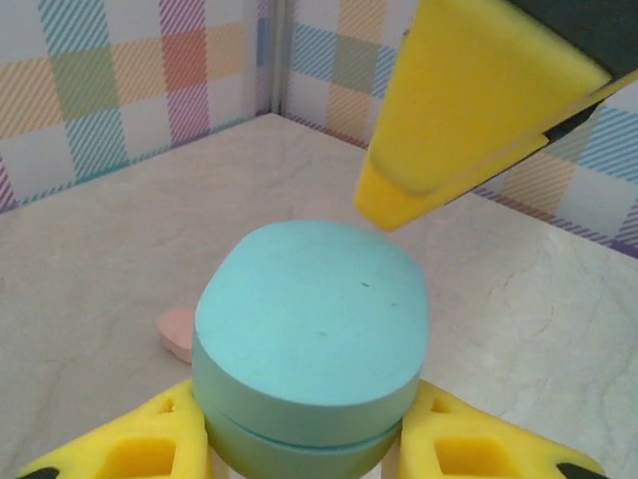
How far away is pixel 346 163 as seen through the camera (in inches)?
30.92

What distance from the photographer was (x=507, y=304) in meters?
0.54

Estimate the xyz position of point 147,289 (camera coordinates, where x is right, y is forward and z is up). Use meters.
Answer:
(-0.182, 0.499, -0.053)

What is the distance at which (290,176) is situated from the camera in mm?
730

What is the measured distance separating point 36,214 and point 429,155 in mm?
621

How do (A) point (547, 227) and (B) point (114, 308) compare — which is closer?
(B) point (114, 308)

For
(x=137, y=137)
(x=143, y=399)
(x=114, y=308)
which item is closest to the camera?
(x=143, y=399)

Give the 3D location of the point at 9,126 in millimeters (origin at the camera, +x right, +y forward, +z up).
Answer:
(-385, 571, 140)

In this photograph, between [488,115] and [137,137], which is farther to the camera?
[137,137]

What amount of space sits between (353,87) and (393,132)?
0.81 m

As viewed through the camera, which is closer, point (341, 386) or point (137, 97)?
point (341, 386)

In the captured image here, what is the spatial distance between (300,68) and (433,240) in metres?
0.47

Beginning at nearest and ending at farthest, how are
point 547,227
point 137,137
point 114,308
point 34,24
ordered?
1. point 114,308
2. point 34,24
3. point 547,227
4. point 137,137

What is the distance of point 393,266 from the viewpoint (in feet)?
0.30

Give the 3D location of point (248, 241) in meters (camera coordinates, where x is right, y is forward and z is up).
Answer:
(-0.014, 0.092, 0.000)

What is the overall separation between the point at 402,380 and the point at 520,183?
76.0 centimetres

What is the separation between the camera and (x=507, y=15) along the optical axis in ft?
0.25

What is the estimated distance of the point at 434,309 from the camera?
0.52 m

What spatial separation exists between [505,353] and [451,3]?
0.46 m

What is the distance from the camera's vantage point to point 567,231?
0.74 meters

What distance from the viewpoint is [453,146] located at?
0.295ft

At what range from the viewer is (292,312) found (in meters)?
0.08

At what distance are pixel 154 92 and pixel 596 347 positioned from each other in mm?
683
